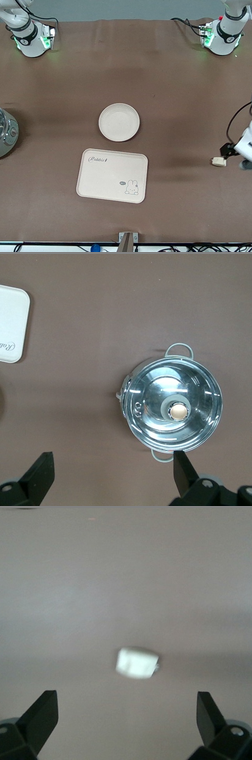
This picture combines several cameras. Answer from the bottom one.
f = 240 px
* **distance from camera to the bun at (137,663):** 37.6 centimeters
